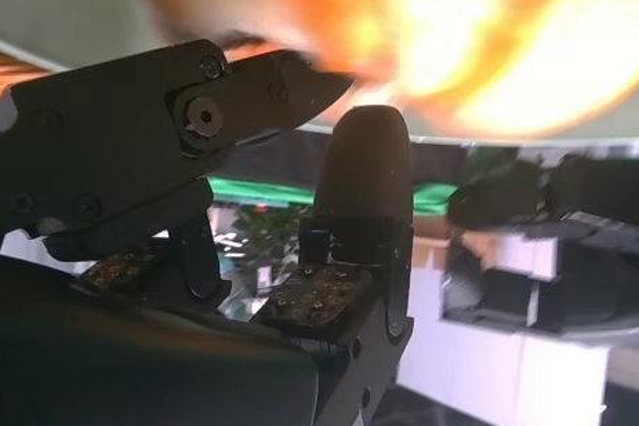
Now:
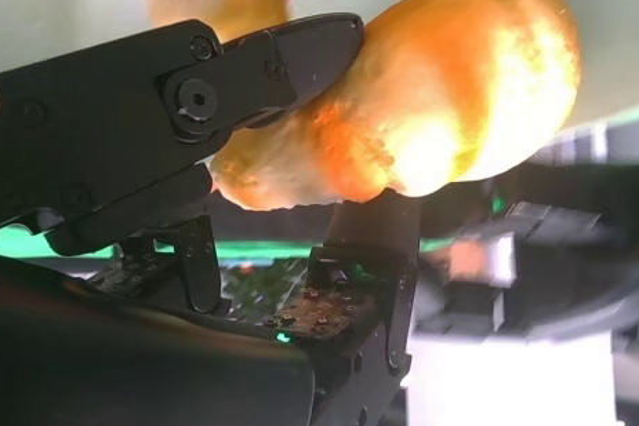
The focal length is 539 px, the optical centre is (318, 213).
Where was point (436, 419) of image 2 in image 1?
[425, 378]
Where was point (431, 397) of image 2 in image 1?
[424, 355]
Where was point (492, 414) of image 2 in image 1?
[481, 380]
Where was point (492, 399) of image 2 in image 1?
[483, 365]
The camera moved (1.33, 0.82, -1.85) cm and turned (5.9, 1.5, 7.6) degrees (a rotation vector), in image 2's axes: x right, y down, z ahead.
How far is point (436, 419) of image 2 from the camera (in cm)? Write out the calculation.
In image 1: (425, 378)
Lens distortion: small
Without the rotation = (425, 378) rotated by (-5.9, -1.5, -7.6) degrees = (439, 424)
Parallax in y = 424 - 419 = 5 px, too small to triangulate
Depth by eye ≈ 251.4 cm
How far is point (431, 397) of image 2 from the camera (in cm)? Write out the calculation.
In image 1: (424, 355)
Lens distortion: small
Without the rotation = (424, 355) rotated by (-5.9, -1.5, -7.6) degrees = (435, 400)
Parallax in x = 435 - 431 = 4 px, too small to triangulate
Depth by eye ≈ 253.8 cm
